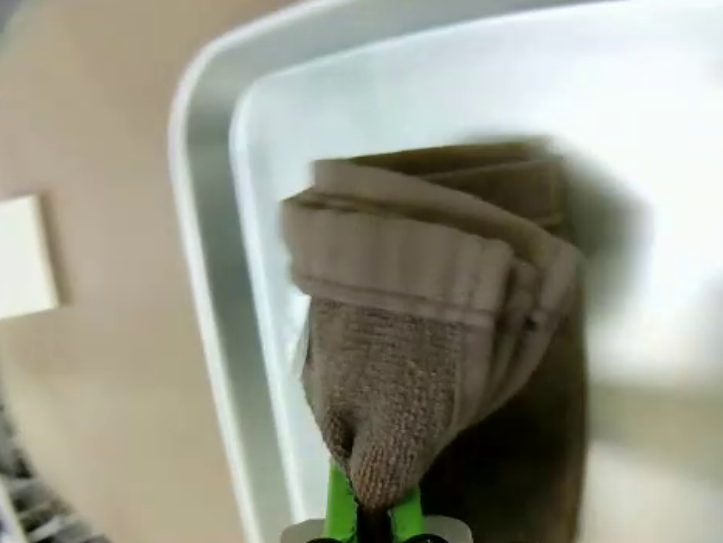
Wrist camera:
What's the difference between how far the spot at pixel (235, 304) is and how far the spot at pixel (616, 117) is from the camera?
About 11.9 centimeters.

I'd like the distance from the camera to the spot at pixel (224, 290).
About 27.1 centimeters.

How much distance lies between the spot at pixel (616, 117) and the spot at pixel (550, 247), point to point?
About 6.4 centimeters.

What's the distance between the spot at pixel (146, 287) and the spot at pixel (235, 304)?
About 11.9 centimeters.

